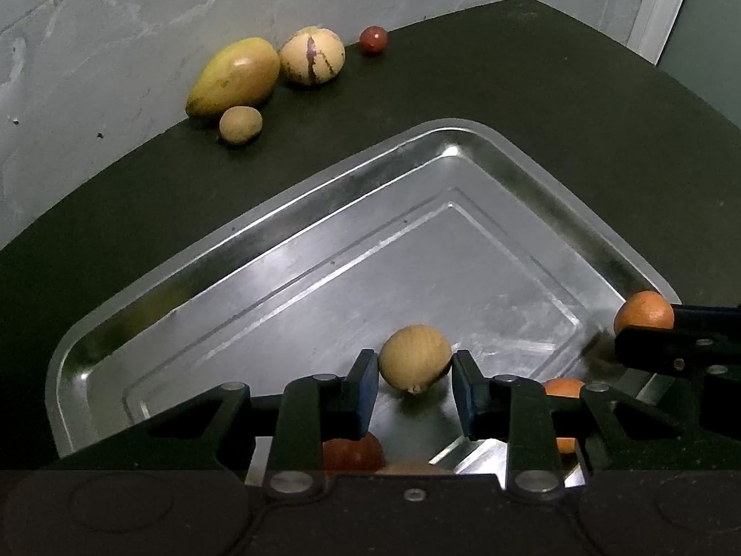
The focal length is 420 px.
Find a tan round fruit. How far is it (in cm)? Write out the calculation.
Location: (413, 356)
Edges: (386, 383), (443, 334)
Size in the image = sqrt((443 - 386)**2 + (383 - 334)**2) = 75 px
Actual size ~ 2.9 cm
Distance = focal length * actual size / size in the image = 420 * 2.9 / 75 = 16.2 cm
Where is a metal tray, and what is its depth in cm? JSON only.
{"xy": [310, 205], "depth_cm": 22.4}
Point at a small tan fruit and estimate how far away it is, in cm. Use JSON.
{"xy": [241, 124], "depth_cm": 24.4}
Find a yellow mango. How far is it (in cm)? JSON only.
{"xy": [234, 76], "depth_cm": 24.1}
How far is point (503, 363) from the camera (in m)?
0.197
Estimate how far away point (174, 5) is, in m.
0.206
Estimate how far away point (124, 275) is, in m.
0.203
